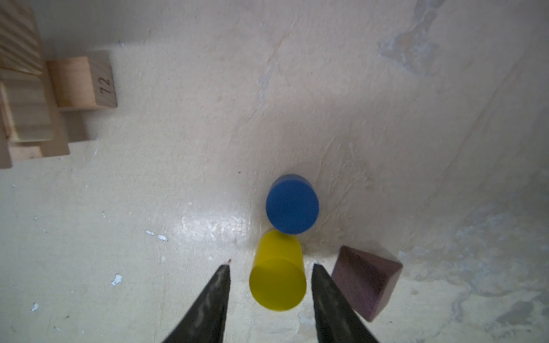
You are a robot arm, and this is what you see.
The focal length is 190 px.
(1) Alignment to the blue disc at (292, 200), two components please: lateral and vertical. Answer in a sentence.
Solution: The lateral and vertical move bringing the gripper in line with the blue disc at (292, 200) is 0.5 inches to the right and 1.0 inches up.
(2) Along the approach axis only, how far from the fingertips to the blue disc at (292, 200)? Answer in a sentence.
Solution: The remaining forward travel before the fingers are even with the blue disc at (292, 200) is 1.1 inches.
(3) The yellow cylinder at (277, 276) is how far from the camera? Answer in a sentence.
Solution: In camera coordinates, the yellow cylinder at (277, 276) has a depth of 3.9 inches.
